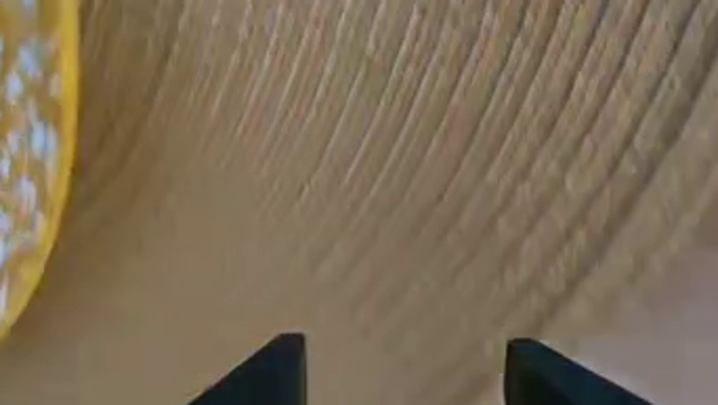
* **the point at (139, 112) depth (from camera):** 0.123 m
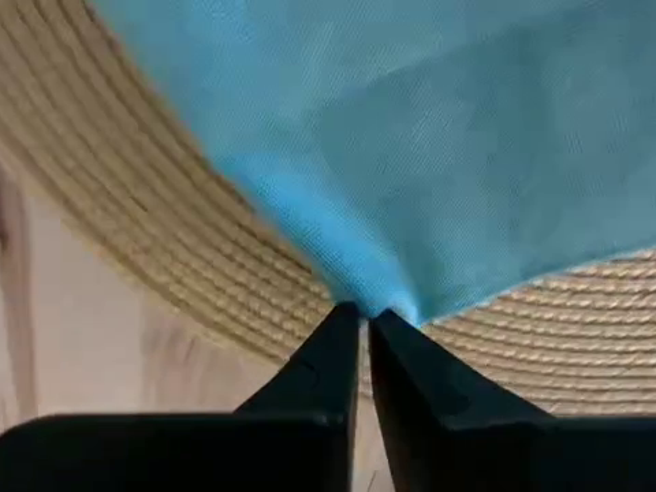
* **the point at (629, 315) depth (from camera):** 0.122 m
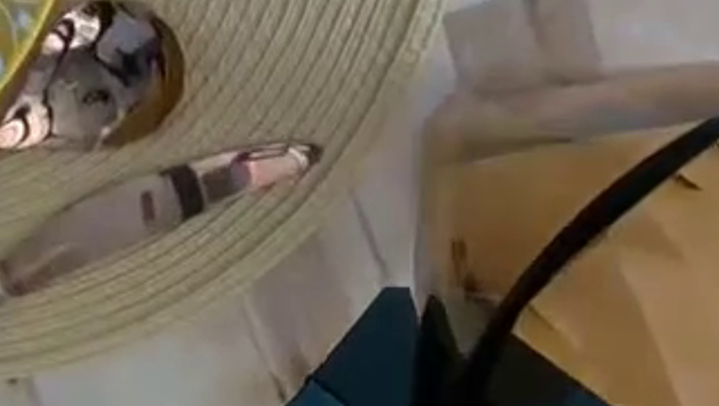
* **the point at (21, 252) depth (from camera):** 0.239 m
